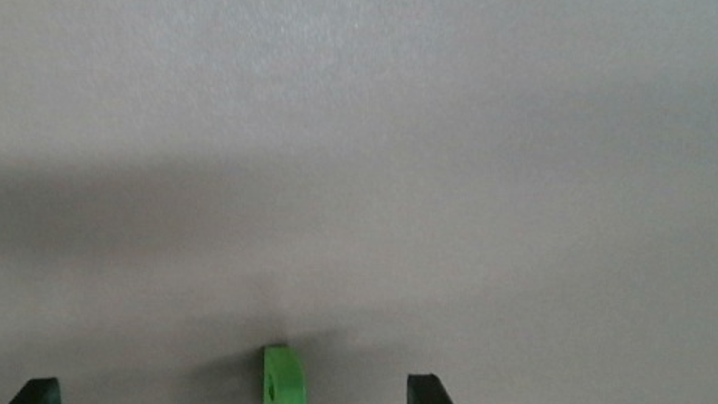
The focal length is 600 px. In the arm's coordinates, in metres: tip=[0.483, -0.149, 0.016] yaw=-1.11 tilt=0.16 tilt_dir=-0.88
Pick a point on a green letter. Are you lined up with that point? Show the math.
Green letter: pixel (283, 400)
Where the gripper would land: (229, 355)
Offset right in the image: about 0.011 m
Offset up in the image: about -0.001 m
Image right, in the arm's axes = (cos(yaw), sin(yaw)) = (cos(-1.11), sin(-1.11)) = (0.445, -0.896)
Image up, in the arm's axes = (-sin(yaw), cos(yaw)) = (0.896, 0.445)
Move = offset right * image right + offset up * image up = 0.011 * (0.445, -0.896) + (-0.001) * (0.896, 0.445) = (0.004, -0.010) m
New position = tip + move = (0.483, -0.149) + (0.004, -0.010) = (0.487, -0.159) m
Length of the move = sqrt(0.004^2 + (-0.010)^2) = 0.011 m
Lined up (within 0.02 m)? 0.011 < 0.02, so yes
